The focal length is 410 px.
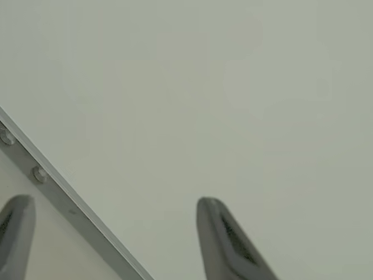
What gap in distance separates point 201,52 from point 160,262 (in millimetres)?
435

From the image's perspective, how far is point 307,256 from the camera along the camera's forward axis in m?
0.799

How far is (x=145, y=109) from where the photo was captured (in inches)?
26.40

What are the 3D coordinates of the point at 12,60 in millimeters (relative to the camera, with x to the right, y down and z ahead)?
(-281, -132, 637)

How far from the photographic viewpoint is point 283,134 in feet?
2.248

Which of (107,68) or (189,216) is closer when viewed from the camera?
(107,68)

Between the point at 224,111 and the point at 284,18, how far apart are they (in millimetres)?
152

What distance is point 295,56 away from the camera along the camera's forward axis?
24.67 inches

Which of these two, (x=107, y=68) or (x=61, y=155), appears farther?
(x=61, y=155)

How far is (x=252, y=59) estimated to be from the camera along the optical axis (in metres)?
0.630

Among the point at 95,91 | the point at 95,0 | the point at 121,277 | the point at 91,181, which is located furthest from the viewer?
the point at 121,277

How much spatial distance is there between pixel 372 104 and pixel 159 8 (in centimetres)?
33.9

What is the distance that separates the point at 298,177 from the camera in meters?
0.719

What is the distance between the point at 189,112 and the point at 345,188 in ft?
0.951

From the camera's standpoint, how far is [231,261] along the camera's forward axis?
87 mm

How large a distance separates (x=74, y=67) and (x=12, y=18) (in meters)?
0.119

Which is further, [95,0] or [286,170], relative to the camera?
[286,170]

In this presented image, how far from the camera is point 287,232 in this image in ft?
2.543

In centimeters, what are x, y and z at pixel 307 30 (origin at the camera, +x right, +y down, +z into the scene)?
(16.0, -14.6, 60.9)

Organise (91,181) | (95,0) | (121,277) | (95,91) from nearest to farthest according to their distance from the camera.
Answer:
(95,0) < (95,91) < (91,181) < (121,277)

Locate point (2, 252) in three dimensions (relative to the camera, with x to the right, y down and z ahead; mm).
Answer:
(-39, 24, 80)

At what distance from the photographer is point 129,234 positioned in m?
0.797

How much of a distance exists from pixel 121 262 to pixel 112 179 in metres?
0.278
